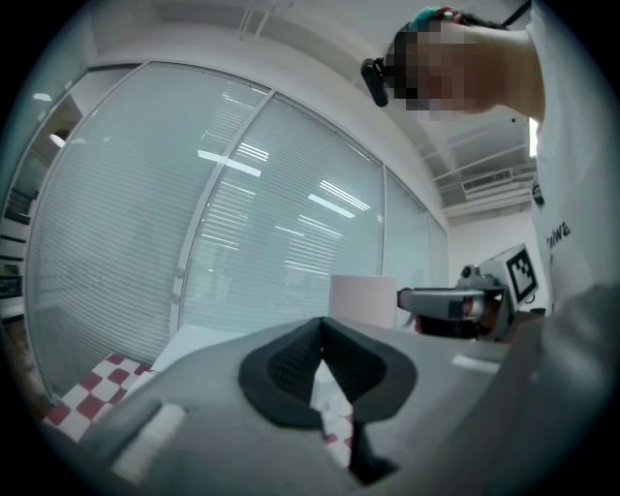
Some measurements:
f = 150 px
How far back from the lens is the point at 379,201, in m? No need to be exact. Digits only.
1.19
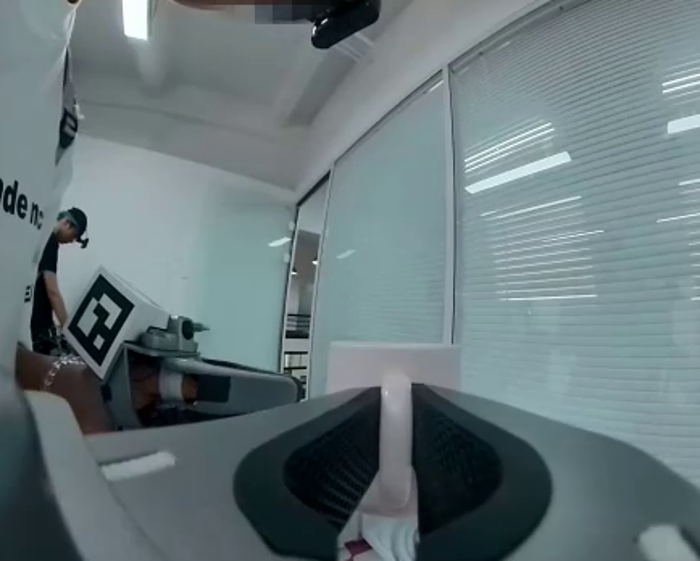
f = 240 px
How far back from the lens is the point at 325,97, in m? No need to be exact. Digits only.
2.68
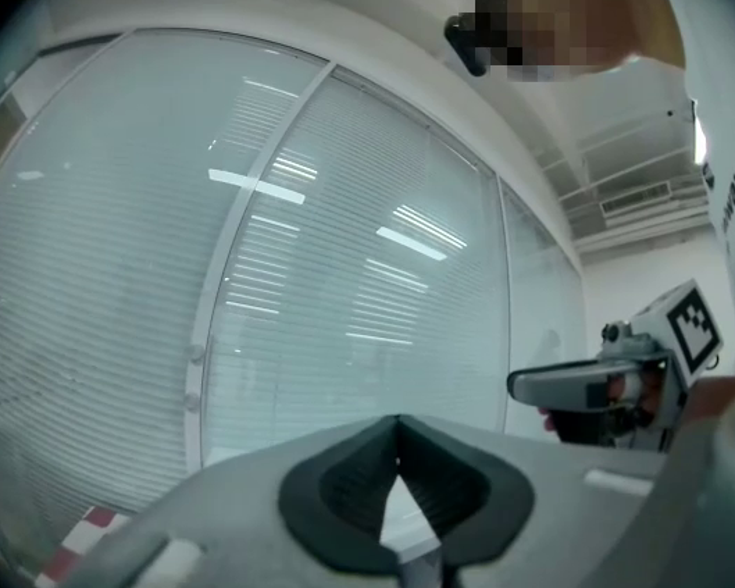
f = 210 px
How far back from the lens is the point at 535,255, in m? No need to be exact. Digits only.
1.33
